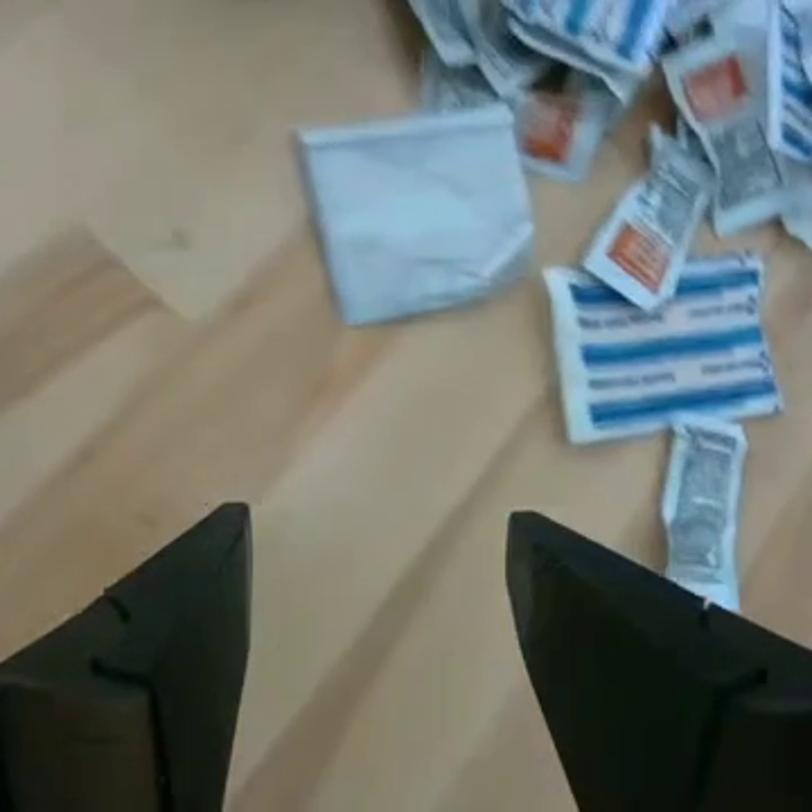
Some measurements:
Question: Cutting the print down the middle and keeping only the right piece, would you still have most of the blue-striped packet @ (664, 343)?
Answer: yes

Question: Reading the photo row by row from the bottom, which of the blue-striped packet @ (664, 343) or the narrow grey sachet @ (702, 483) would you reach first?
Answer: the narrow grey sachet

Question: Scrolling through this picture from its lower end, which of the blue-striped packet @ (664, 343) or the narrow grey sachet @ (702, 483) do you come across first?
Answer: the narrow grey sachet

